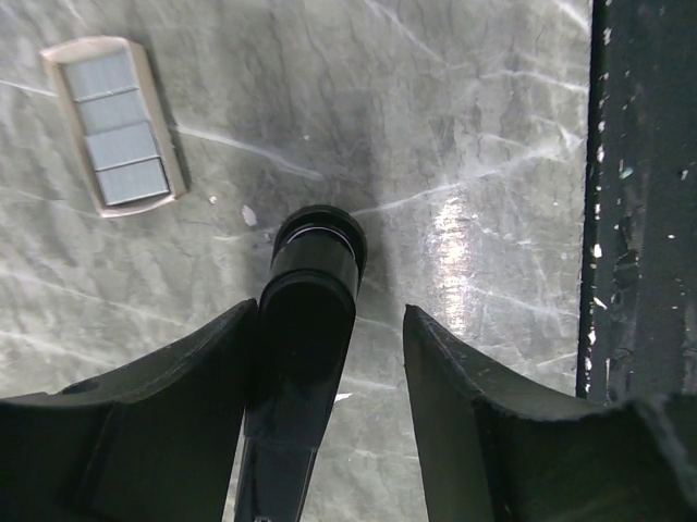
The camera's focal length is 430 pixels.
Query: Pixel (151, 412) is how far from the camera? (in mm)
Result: Approximately 71 millimeters.
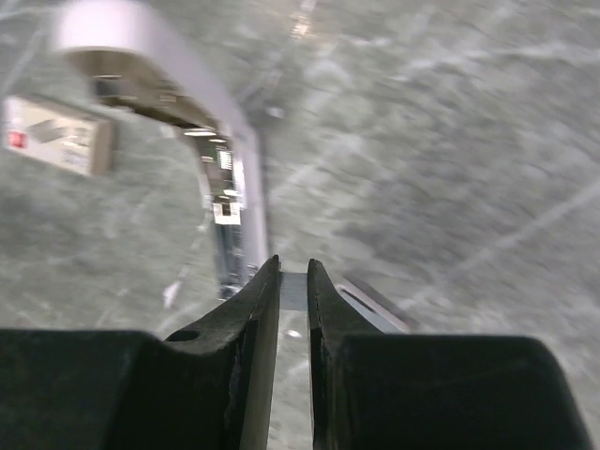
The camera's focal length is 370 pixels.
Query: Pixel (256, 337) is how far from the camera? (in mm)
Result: Approximately 81 millimeters.
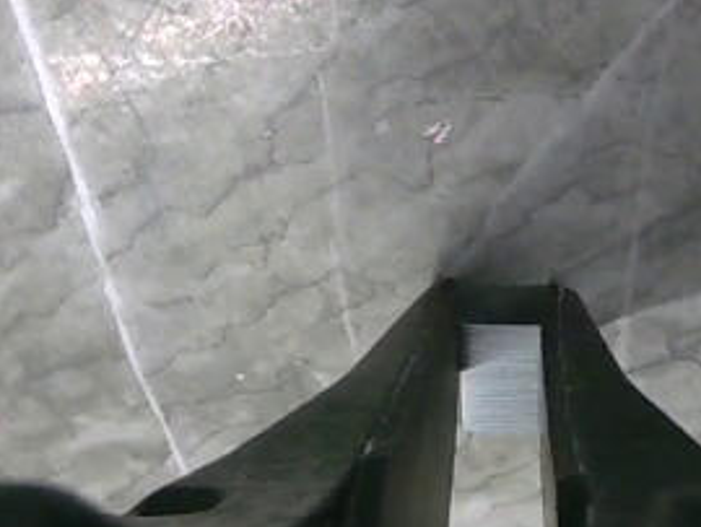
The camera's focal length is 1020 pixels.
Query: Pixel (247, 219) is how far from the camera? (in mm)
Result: Approximately 145 millimeters.
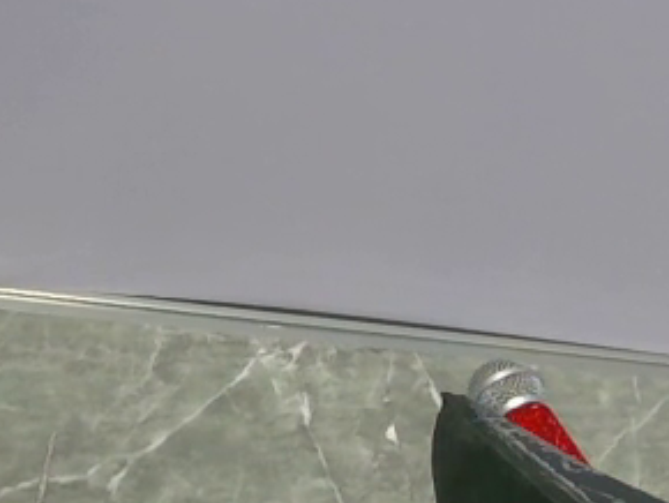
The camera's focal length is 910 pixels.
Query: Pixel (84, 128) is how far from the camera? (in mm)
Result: Approximately 612 millimeters.
